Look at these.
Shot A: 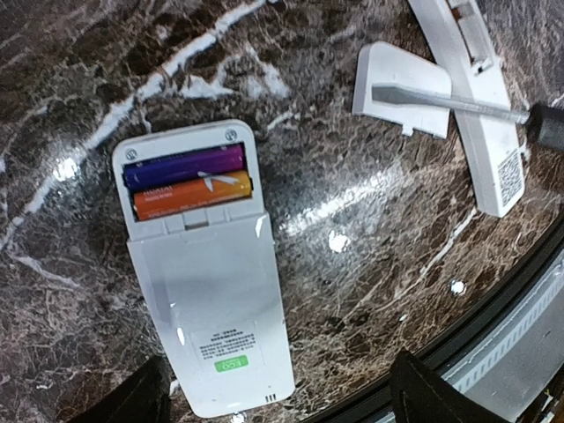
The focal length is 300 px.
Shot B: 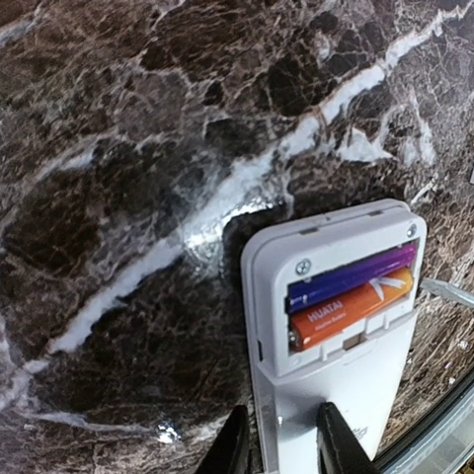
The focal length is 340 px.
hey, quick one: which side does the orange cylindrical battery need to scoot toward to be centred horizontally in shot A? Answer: right
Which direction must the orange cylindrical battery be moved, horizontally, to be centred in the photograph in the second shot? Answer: left
